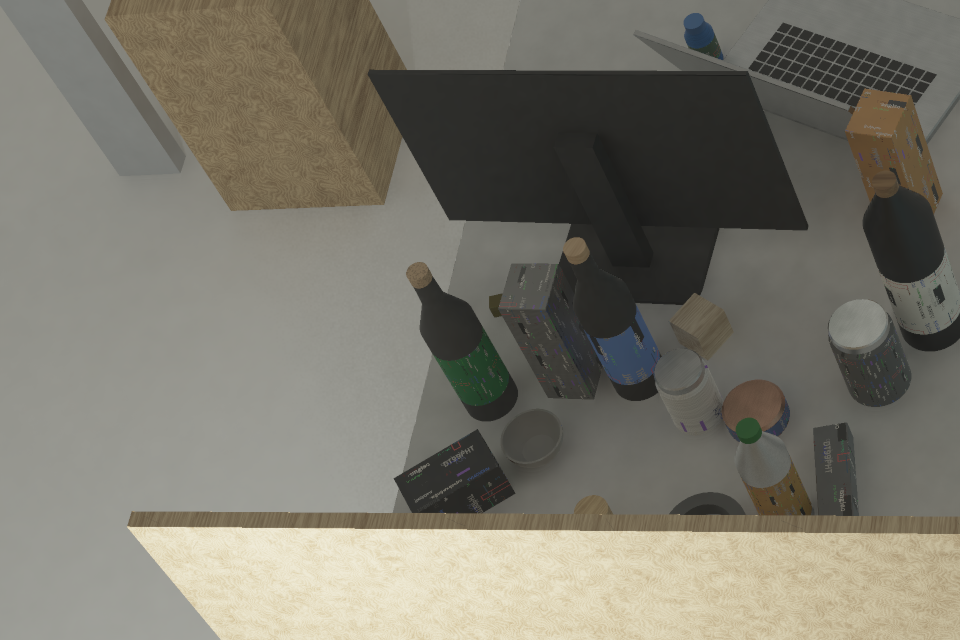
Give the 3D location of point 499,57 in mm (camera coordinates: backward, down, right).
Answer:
(-5327, -515, 38)

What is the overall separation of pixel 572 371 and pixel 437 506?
10.06 inches

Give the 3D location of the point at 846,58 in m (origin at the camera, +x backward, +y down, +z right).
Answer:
(-3.848, -0.370, 0.519)

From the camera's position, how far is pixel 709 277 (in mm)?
3721

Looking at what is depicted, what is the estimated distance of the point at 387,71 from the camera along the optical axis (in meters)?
3.583

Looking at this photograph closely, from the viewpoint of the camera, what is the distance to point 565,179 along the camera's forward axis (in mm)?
3674

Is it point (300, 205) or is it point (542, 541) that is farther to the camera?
point (300, 205)

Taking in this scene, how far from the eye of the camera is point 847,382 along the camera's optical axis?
3490 millimetres

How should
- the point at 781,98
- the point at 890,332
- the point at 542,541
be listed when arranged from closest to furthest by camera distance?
the point at 542,541, the point at 890,332, the point at 781,98

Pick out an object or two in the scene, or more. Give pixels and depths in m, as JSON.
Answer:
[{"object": "jar", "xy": [869, 353], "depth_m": 3.414}, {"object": "laptop", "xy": [839, 59], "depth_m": 3.852}]

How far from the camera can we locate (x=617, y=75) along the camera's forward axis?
3445 mm

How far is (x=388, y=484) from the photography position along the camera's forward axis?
4.814 m

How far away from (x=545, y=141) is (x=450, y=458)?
17.29 inches

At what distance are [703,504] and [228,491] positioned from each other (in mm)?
1624

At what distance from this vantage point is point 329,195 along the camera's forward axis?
5209mm

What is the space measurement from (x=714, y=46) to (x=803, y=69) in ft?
0.446

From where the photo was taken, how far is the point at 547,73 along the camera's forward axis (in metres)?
3.485

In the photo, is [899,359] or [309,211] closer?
[899,359]
